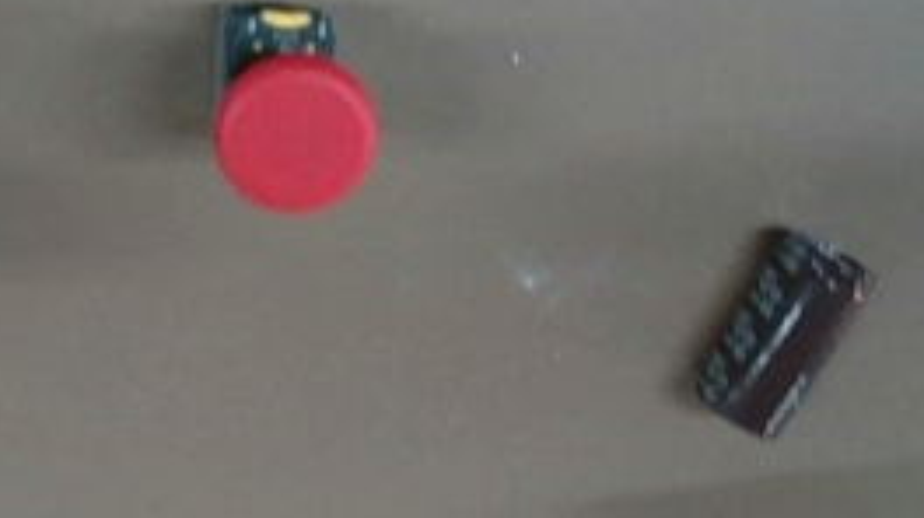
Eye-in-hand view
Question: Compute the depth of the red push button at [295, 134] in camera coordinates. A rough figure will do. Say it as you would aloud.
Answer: Thirty-two centimetres.

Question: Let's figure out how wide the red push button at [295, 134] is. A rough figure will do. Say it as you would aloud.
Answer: Four centimetres.

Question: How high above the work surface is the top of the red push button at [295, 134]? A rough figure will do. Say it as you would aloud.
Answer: Eight centimetres.

